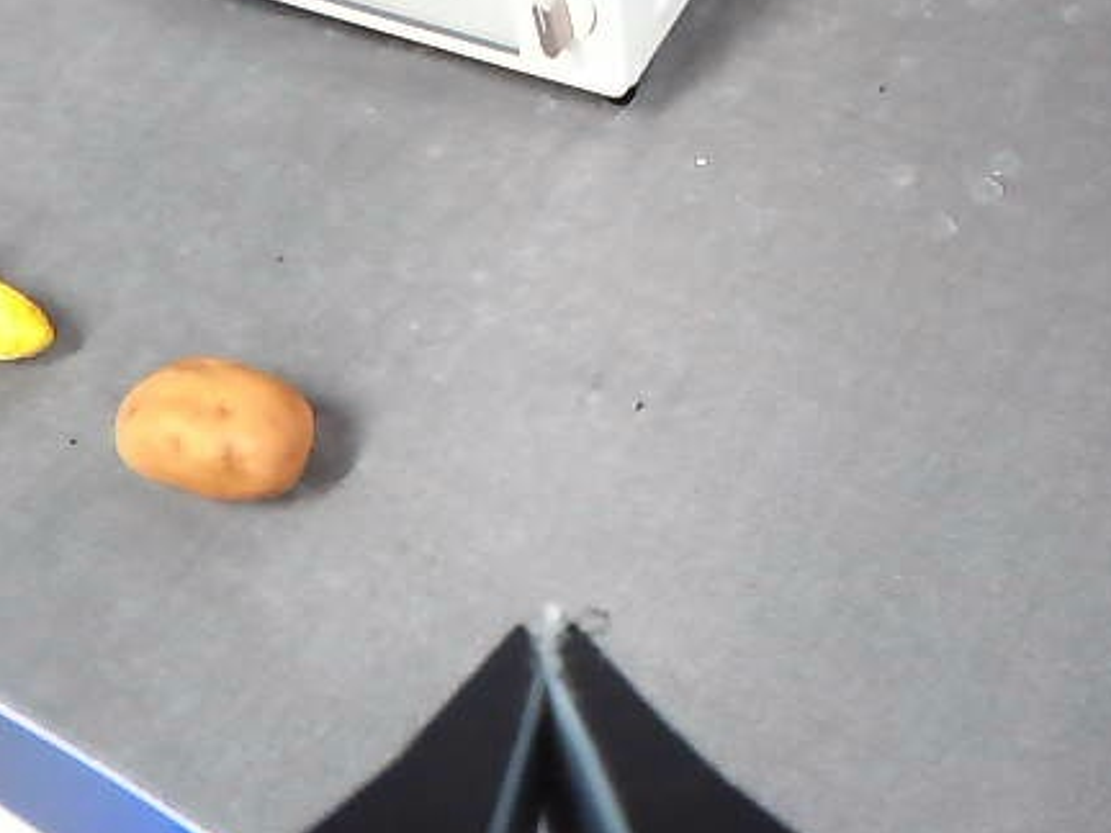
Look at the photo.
> To remove the potato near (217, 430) from the shot by discarding one half, left or right, which half goes?
Options: left | right
left
> If the camera pans right, does the potato leave the frame later or earlier than whatever is at the centre right now?
Options: earlier | later
earlier
